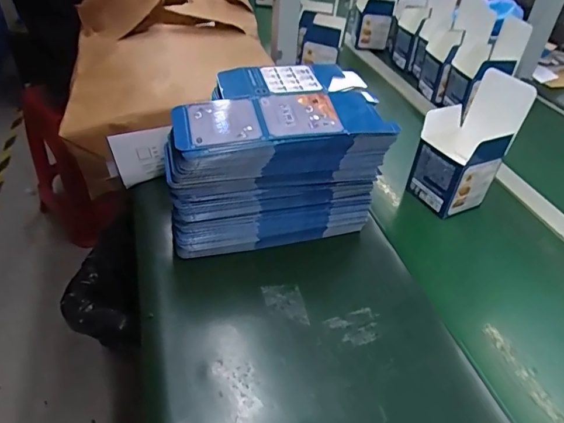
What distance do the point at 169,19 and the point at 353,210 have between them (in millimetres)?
533

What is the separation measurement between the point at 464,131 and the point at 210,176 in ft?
1.25

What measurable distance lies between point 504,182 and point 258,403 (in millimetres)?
449

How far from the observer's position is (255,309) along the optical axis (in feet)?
1.57

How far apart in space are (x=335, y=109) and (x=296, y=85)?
0.07 meters

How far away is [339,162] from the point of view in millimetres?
494

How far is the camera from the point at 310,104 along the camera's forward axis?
0.49 meters

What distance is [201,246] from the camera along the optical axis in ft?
1.69

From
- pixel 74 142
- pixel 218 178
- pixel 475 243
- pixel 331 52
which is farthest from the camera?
pixel 331 52

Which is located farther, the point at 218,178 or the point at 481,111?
the point at 481,111

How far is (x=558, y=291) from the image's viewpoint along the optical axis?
613 mm

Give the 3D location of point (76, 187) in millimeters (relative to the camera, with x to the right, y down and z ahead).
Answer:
(-735, -87, 1567)

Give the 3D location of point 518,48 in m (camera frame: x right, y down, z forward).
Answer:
(0.410, -0.283, 0.760)

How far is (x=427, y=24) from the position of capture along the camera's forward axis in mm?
940

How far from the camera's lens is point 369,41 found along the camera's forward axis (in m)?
1.05

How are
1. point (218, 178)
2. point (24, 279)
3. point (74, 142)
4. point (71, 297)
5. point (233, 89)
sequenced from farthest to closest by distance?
point (24, 279), point (71, 297), point (74, 142), point (233, 89), point (218, 178)

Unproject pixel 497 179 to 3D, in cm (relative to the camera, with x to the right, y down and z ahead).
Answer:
(29.9, -4.4, 61.0)

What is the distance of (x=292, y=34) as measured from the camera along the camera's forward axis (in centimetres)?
82.6

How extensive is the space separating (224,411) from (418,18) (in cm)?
88.8

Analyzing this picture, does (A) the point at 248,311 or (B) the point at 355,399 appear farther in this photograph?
(A) the point at 248,311

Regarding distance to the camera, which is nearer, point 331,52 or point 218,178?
point 218,178

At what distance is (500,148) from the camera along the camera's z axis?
1.881 ft

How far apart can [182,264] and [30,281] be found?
46.37 inches
